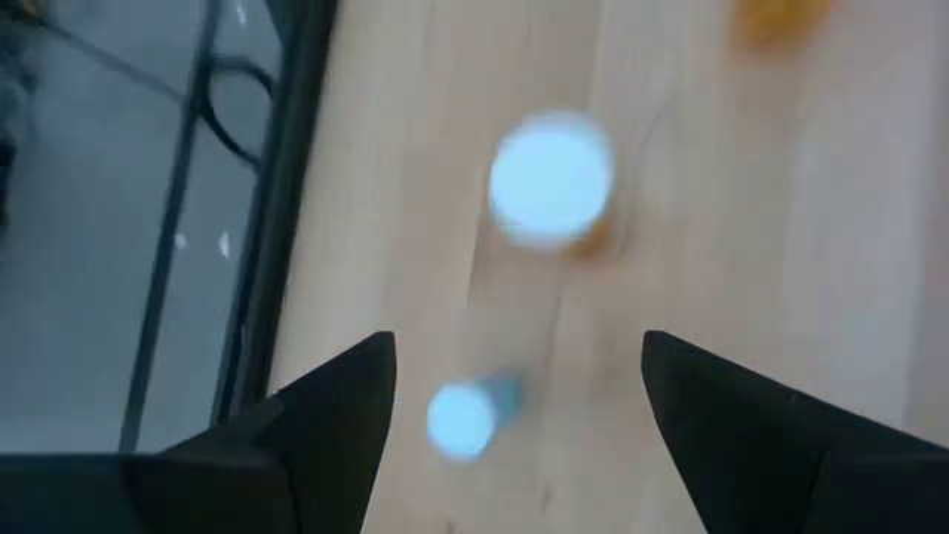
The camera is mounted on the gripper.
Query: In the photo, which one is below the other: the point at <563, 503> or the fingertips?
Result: the point at <563, 503>
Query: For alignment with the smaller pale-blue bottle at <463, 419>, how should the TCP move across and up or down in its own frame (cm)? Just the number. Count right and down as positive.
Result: (-1.6, 5.7)
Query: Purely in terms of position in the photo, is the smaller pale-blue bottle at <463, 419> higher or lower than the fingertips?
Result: lower
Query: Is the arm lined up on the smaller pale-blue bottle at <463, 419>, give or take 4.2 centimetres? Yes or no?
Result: no
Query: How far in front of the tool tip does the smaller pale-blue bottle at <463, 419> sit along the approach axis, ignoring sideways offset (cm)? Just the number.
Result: 5.2
